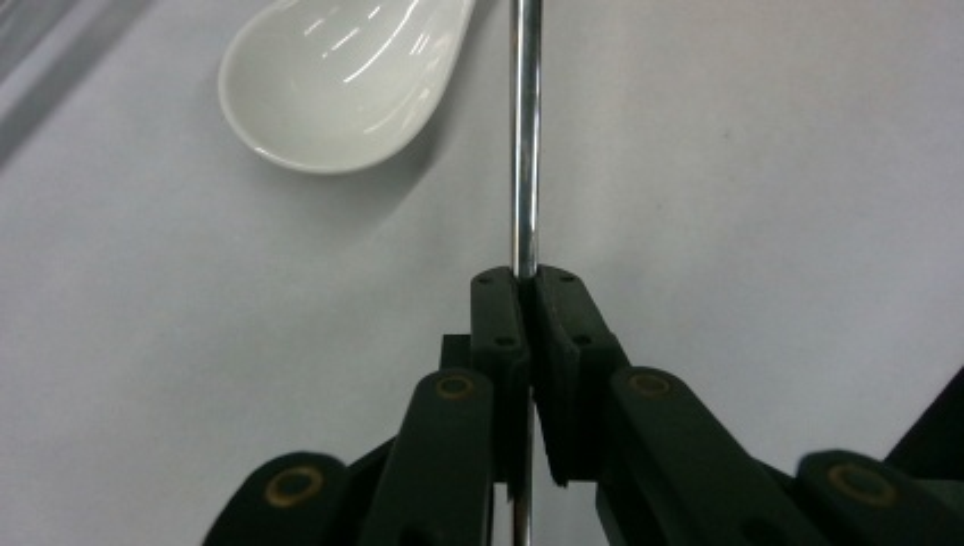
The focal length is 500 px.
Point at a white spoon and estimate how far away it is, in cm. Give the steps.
Pixel: (342, 78)
Edge pixels: (219, 87), (444, 87)
Apparent size = 444 - 219 = 225 px
Actual size ≈ 5.0 cm
Depth = focal length × actual size / apparent size = 500 × 5.0 / 225 = 11.1 cm
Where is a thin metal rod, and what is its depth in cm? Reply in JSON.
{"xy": [524, 137], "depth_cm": 8.7}
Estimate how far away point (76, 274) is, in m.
0.119
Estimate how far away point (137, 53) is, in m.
0.121
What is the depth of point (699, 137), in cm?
12.8
